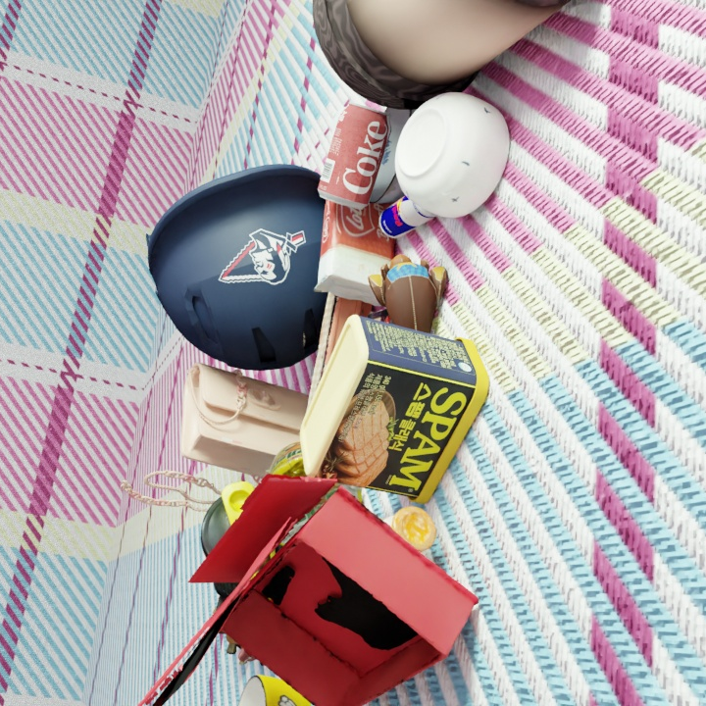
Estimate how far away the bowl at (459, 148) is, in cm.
76.4
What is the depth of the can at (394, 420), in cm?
72.0
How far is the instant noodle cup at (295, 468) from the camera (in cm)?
91.2
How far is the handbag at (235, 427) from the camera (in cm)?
107.5
